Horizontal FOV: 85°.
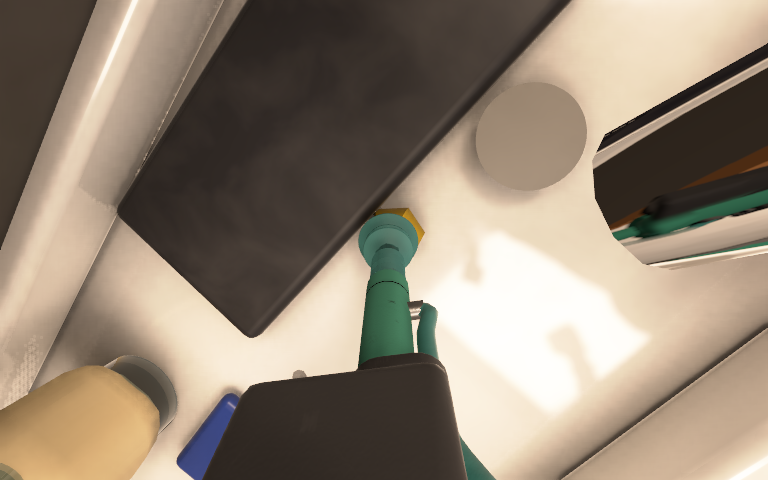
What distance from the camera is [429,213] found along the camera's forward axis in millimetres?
251

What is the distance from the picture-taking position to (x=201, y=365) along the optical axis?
32.0cm

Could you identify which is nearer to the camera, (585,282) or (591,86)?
(591,86)

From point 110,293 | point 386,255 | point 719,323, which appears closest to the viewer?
point 386,255

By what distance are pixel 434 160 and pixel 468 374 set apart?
0.14 meters

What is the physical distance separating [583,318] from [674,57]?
5.63 inches

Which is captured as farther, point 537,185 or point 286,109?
point 286,109

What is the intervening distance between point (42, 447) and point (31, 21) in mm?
222

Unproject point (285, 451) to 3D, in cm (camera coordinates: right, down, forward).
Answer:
(-1.2, 2.6, 5.1)

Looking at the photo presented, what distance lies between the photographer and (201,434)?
1.051ft

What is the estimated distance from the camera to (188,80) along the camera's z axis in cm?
26.3

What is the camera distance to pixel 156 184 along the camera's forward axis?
0.875 ft

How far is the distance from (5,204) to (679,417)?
387 millimetres

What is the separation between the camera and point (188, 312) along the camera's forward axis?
1.017ft

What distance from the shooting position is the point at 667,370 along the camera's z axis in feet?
0.80

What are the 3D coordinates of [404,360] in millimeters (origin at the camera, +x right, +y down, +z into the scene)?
(6, 33, 117)

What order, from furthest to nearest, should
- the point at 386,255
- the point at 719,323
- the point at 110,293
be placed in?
the point at 110,293, the point at 719,323, the point at 386,255

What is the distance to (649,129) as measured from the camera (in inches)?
2.56

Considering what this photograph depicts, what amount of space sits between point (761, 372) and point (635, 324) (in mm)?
56

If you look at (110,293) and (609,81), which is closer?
(609,81)

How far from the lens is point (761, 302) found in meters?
0.22

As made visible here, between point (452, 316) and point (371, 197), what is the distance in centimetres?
9.2

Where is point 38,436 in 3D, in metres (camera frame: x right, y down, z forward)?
(-0.197, 0.112, 0.240)
